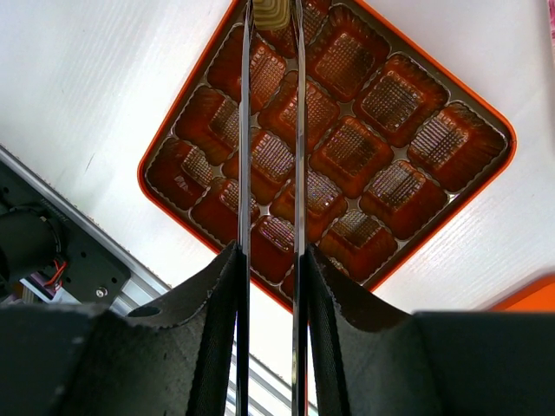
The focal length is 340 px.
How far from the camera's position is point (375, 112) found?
23.4 centimetres

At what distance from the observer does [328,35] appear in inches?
8.76

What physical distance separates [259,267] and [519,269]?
0.196 meters

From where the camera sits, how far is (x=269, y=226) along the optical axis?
267 millimetres

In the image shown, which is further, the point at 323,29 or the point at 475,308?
the point at 475,308

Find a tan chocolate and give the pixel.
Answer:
(270, 10)

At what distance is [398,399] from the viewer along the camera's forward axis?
0.042 metres

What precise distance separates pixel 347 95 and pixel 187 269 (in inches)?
8.25

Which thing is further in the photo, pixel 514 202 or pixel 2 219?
pixel 2 219

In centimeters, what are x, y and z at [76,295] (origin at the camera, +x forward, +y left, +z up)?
(35.6, 21.4, -9.2)

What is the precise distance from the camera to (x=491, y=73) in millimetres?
221

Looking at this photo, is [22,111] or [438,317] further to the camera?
[22,111]

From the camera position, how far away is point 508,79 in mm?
220

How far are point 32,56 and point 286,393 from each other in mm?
390

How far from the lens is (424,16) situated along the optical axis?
0.220 metres

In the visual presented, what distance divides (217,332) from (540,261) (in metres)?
0.267

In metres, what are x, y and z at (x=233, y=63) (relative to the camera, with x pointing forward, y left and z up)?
(0.225, 0.030, 0.096)

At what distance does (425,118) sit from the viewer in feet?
0.741
